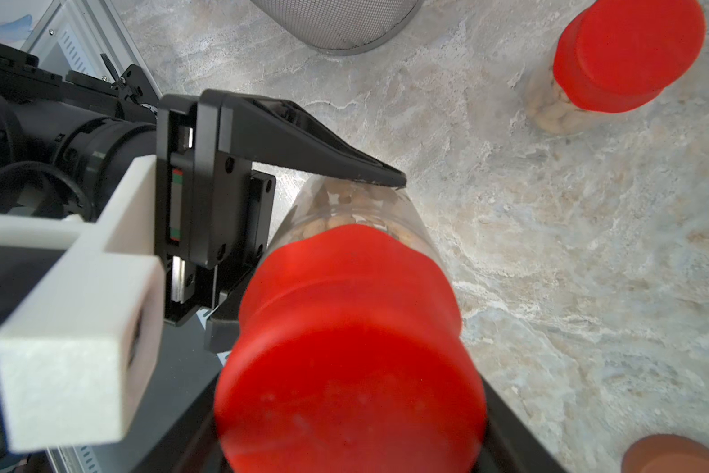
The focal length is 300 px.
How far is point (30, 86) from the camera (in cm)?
16.5
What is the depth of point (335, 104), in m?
0.381
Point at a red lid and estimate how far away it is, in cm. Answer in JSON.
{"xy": [629, 46], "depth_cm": 18.8}
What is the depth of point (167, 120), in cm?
11.3
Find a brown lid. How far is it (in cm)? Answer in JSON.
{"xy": [659, 453], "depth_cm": 27.9}
